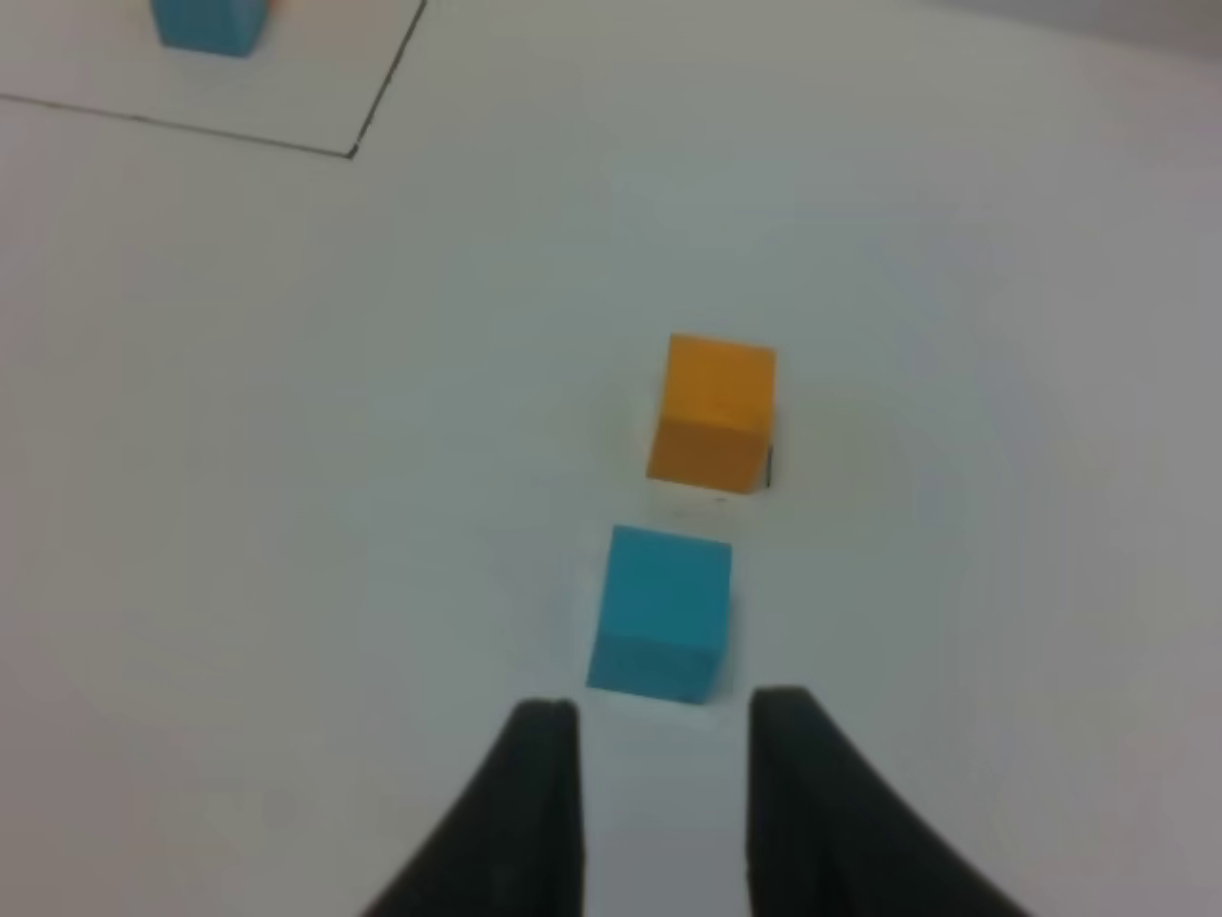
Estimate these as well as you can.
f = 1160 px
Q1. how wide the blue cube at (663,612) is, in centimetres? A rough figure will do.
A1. I'd say 4 cm.

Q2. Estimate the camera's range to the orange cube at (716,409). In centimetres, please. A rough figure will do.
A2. Somewhere near 41 cm.

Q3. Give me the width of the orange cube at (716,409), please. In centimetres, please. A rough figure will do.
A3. 4 cm or so.

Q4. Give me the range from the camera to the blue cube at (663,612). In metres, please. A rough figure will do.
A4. It's roughly 0.36 m from the lens.

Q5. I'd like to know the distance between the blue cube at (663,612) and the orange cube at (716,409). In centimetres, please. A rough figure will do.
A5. Around 8 cm, point to point.

